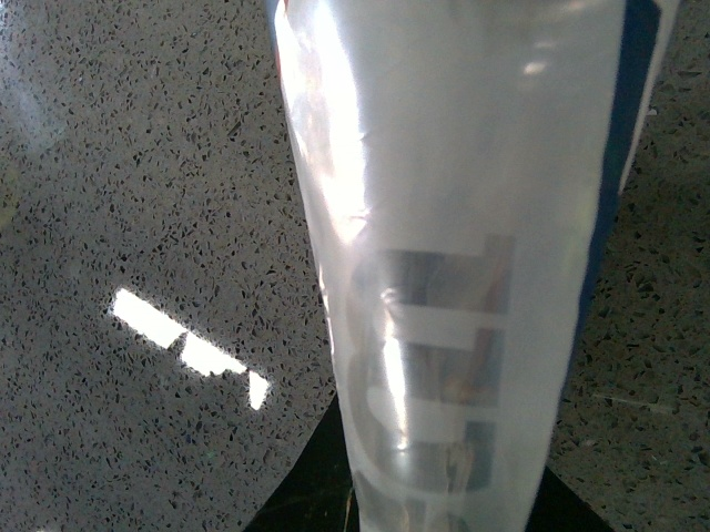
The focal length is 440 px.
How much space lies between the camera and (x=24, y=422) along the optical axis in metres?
0.209

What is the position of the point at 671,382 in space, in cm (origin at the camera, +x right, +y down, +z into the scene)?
(8.7, 3.1, 12.1)

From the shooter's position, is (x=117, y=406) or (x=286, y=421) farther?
(x=117, y=406)

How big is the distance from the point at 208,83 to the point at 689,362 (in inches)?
7.24

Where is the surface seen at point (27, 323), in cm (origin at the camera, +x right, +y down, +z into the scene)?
(-15.5, 2.4, 20.7)

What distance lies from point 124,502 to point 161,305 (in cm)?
8.9

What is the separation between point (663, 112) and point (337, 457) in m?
0.125

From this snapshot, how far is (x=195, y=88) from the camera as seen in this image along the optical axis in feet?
0.561

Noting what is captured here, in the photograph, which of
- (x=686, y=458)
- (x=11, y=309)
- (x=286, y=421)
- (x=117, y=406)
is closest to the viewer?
(x=686, y=458)

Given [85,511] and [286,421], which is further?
[85,511]

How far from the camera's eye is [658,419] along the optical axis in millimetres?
122

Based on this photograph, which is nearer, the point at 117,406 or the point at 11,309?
the point at 117,406

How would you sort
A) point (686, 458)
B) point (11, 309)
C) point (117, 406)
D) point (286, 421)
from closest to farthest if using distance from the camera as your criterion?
point (686, 458) < point (286, 421) < point (117, 406) < point (11, 309)

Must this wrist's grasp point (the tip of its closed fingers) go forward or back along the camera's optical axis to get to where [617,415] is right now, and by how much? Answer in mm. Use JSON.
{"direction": "forward", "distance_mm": 25}

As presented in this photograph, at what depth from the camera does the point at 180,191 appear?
17.4cm

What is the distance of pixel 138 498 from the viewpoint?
18.6 cm

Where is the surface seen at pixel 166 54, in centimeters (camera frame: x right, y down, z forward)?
(-7.6, -8.7, 17.6)

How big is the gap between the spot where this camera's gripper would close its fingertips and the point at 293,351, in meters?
0.066

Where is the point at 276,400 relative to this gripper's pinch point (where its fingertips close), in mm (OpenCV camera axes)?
(-37, 25, 61)

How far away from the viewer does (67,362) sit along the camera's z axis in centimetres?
19.8

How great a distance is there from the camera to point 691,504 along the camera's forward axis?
0.119 meters

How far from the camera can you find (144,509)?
0.607 ft

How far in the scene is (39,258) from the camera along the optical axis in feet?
0.664

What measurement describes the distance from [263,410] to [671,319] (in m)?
0.135

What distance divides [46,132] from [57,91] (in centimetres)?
1.9

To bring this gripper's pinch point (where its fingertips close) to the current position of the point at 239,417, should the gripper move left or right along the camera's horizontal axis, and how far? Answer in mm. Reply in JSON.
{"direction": "left", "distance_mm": 52}

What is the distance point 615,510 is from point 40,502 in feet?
0.791
